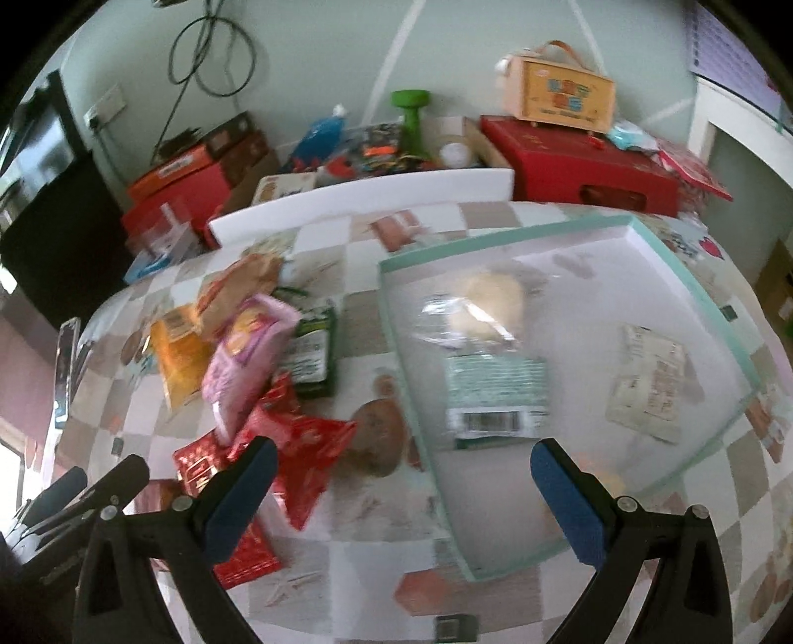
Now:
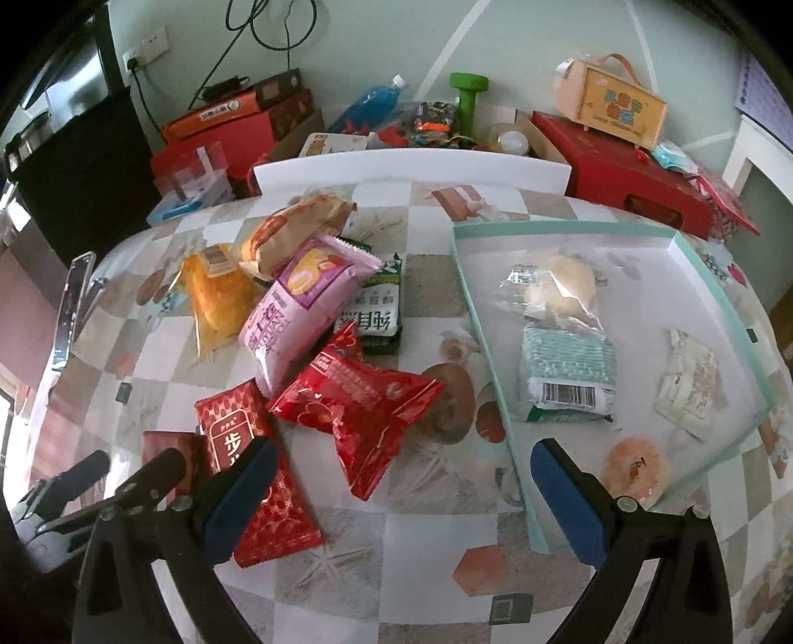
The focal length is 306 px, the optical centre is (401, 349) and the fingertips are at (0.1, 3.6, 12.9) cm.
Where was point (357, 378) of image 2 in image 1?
[278, 428]
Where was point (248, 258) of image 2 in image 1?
[196, 323]
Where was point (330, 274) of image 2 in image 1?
[258, 333]
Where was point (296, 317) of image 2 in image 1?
[236, 374]
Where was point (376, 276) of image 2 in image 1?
[306, 325]
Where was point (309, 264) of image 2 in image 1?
[241, 326]
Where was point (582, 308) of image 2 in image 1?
[498, 331]
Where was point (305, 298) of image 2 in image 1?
[241, 357]
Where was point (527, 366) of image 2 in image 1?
[448, 397]
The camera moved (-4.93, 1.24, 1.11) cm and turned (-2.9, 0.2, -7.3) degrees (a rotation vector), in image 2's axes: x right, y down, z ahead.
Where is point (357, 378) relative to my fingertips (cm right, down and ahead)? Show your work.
Same point in image 1: (278, 428)
Lens distortion: too large to triangulate
Estimated depth ~ 13.7 cm
Right of the camera = (x - centre x) * depth / focal length = (357 - 401) * 13.7 / 306 = -2.0 cm
Down from the camera = (y - centre y) * depth / focal length = (378 - 349) * 13.7 / 306 = 1.3 cm
From the fingertips = (right, down, depth) - fingertips = (-2.0, 1.3, 13.7) - (0.1, 3.6, 12.9) = (-2.1, -2.3, 0.8) cm
If I closed now, would that point be between the fingertips? no
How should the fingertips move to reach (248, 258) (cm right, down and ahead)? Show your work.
Same point in image 1: (196, 323)
Lens distortion: too large to triangulate
Estimated depth ~ 17.9 cm
Right of the camera ~ -10.2 cm
Down from the camera ~ -6.1 cm
From the fingertips = (right, down, depth) - fingertips = (-10.2, -6.1, 17.9) - (0.1, 3.6, 12.9) = (-10.3, -9.7, 5.0) cm
If I closed now, would that point be between the fingertips? no
